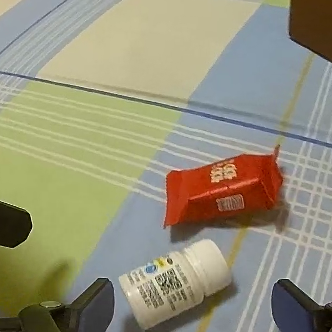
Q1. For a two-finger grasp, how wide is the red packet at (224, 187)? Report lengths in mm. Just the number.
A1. 32

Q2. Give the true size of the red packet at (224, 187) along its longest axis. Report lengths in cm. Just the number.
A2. 6

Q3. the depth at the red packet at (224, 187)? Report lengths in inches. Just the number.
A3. 8

